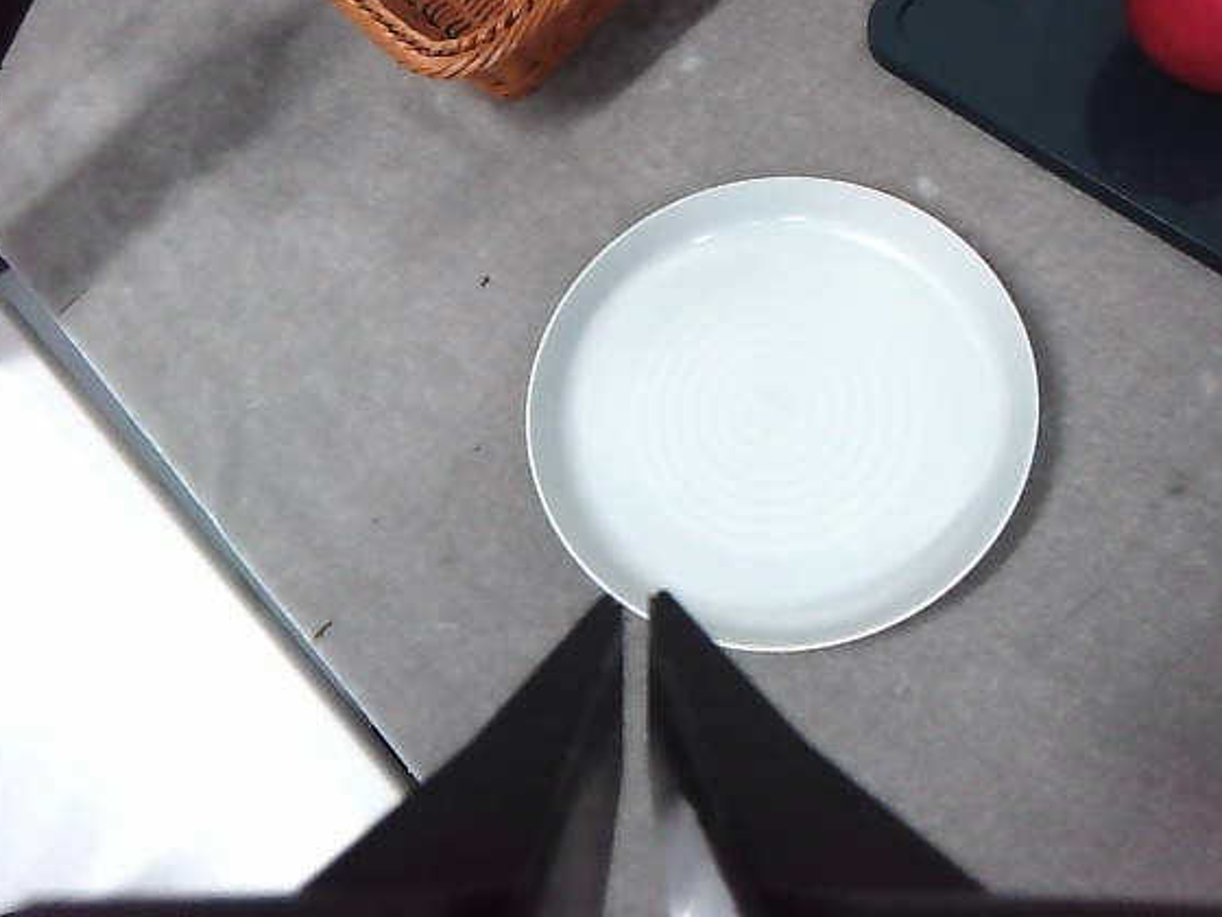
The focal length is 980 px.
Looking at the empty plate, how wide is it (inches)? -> 7.3 inches
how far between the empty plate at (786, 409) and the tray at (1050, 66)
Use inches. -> 7.0 inches
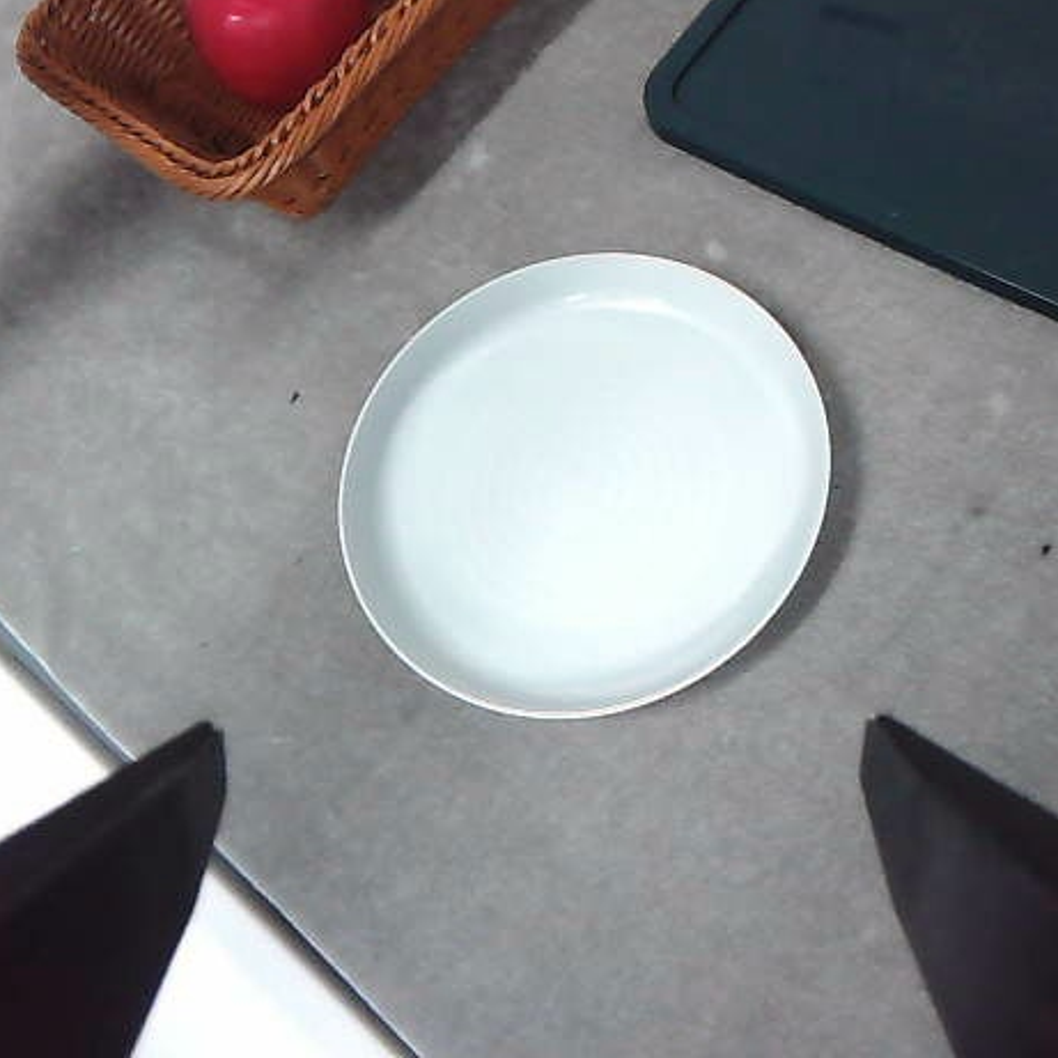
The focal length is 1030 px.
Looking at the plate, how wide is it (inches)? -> 7.3 inches
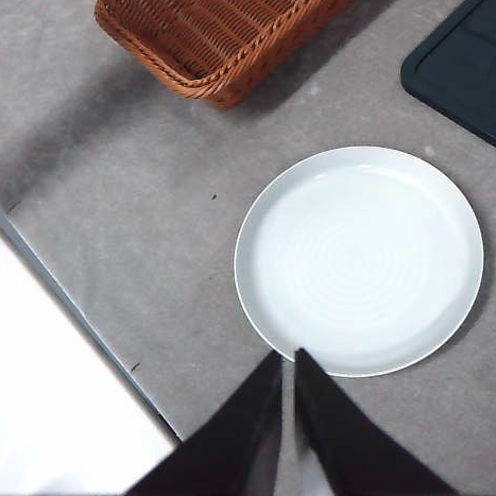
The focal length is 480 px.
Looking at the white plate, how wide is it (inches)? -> 7.3 inches
